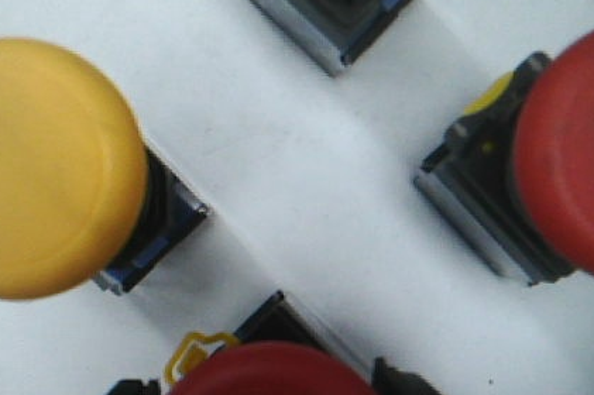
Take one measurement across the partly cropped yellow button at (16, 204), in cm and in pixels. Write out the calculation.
Physical size ~ 3.7 cm
Opposite edges: (16, 40), (16, 298)
Size in the image = 298 - 40 = 258 px
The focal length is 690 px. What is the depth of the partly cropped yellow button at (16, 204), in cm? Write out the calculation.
Distance = focal length * physical size / size in the image = 690 * 3.7 / 258 = 9.9 cm
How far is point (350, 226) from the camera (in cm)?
17.2
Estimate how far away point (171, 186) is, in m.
0.146
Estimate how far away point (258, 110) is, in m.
0.172
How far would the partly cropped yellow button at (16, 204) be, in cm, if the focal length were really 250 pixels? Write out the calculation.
Distance = focal length * physical size / size in the image = 250 * 3.7 / 258 = 3.6 cm
